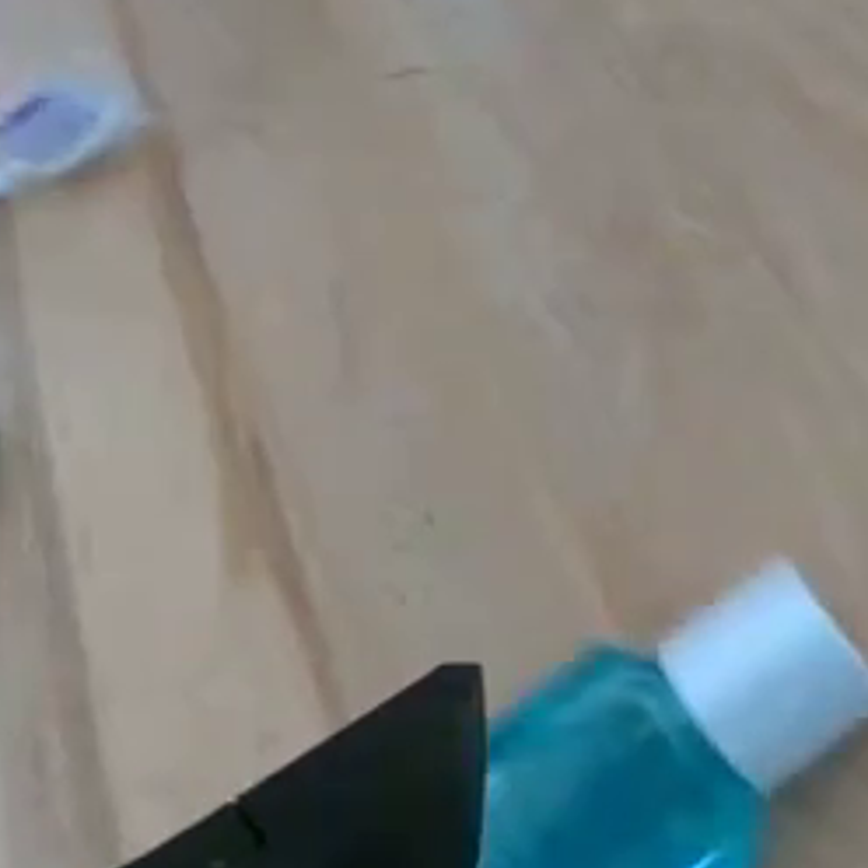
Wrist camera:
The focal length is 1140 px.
Determine whether the white cap is narrower than 5 centimetres. -> Yes
Looking at this photo, what's the depth of the white cap? Answer in cm. Reply in plain English. -> It's about 13.8 centimetres away.
Can you measure the blue bottle at (645, 750) to the white cap at (778, 684)? Answer in cm. Reply in plain English. -> Approximately 1.9 centimetres.
Estimate how far from the lens the blue bottle is. Answer in cm. Reply in plain English. -> The depth is 14.2 centimetres.
